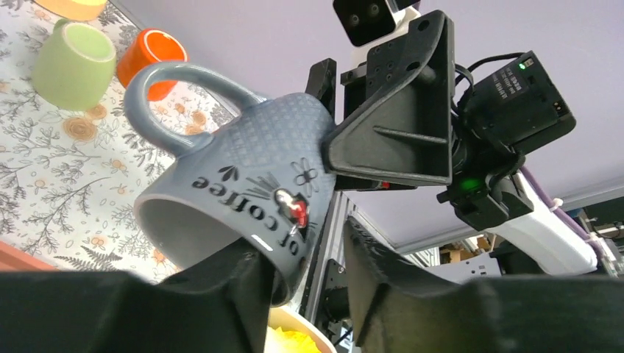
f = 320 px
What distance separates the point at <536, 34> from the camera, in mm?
532mm
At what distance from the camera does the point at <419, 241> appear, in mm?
949mm
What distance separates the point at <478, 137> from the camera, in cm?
26.3cm
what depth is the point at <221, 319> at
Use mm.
59mm
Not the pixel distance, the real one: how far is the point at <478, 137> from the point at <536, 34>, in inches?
16.5in
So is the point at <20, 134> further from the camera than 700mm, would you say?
no
